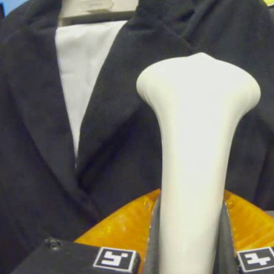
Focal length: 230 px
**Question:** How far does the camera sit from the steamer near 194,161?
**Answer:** 11.8cm

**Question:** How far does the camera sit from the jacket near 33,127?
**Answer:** 23.8cm

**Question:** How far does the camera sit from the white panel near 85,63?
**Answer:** 22.8cm

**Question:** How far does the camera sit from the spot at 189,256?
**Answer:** 9.9cm

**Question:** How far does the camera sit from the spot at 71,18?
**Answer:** 23.6cm

